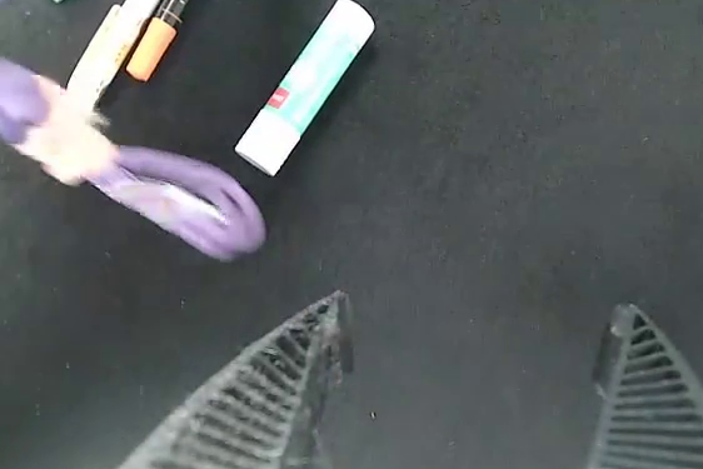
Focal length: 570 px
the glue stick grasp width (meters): 0.019
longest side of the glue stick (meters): 0.084
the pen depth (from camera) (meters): 0.239
